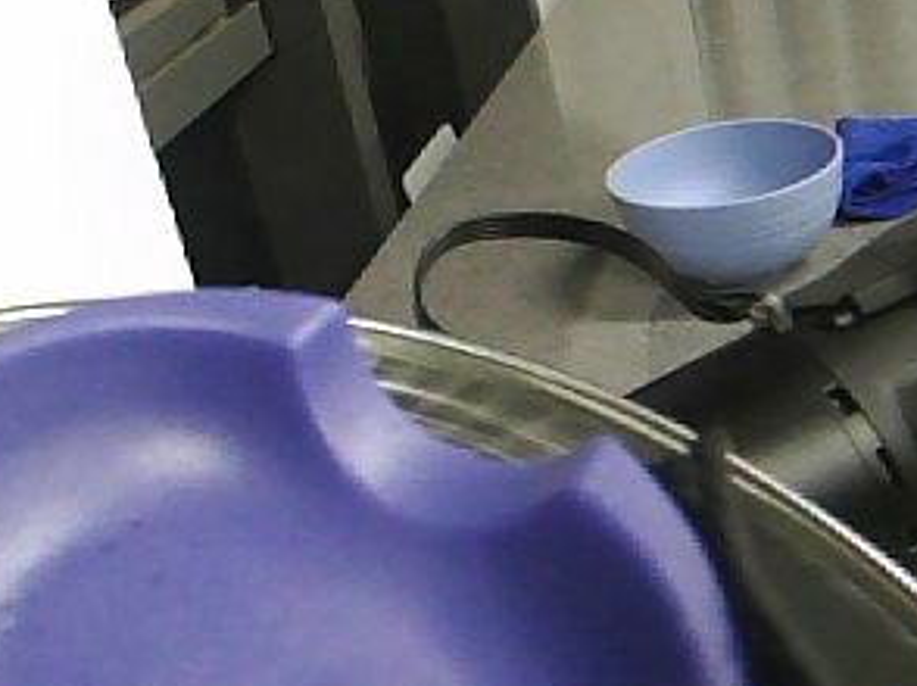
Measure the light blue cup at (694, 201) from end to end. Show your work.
Physical size ~ 13.0 cm
Edge pixels: (616, 201), (837, 201)
Apparent size = 837 - 616 = 221 px
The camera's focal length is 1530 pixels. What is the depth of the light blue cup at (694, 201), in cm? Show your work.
Depth = focal length * physical size / apparent size = 1530 * 13.0 / 221 = 90.0 cm
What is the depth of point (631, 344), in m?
0.926
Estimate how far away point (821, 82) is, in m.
1.290
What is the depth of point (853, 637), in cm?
8.2
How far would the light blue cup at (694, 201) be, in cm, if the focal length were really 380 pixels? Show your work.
Depth = focal length * physical size / apparent size = 380 * 13.0 / 221 = 22.4 cm
